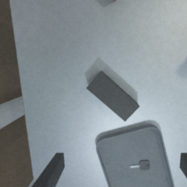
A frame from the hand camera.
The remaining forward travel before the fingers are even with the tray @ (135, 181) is 27.1 cm.
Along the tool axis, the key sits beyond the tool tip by 26.6 cm.
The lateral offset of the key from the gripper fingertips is 6.4 cm right.
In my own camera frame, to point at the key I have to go down.
